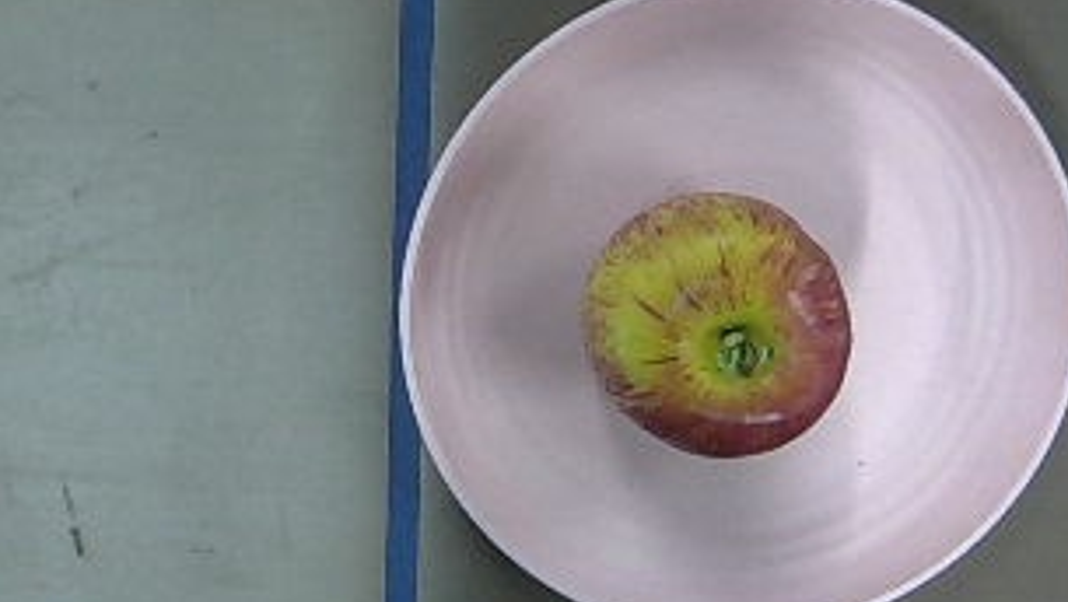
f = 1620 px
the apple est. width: 0.071 metres
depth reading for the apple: 0.425 metres
